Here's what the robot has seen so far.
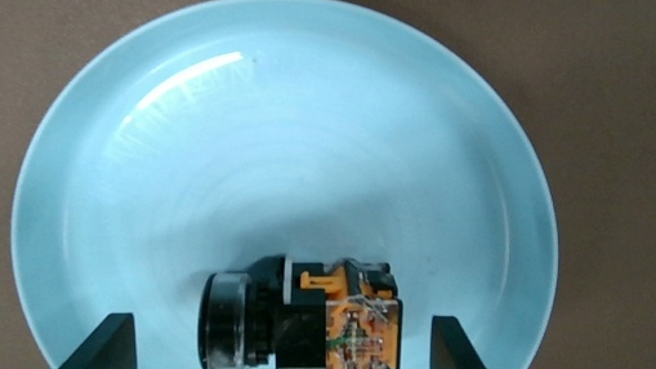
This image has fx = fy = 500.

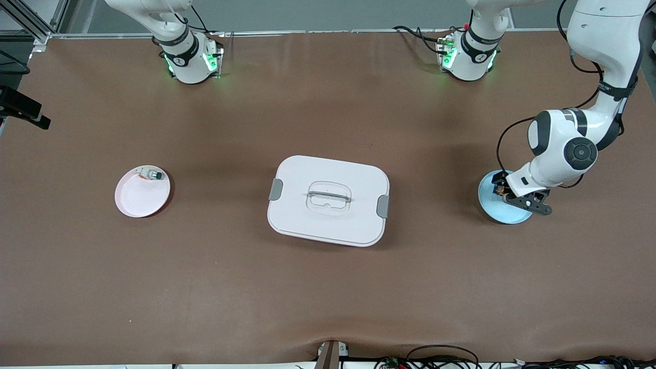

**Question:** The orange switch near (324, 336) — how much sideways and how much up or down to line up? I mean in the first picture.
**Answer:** right 13 millimeters, then up 4 millimeters

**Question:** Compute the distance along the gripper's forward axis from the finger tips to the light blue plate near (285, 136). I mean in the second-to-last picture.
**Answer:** approximately 16 millimeters

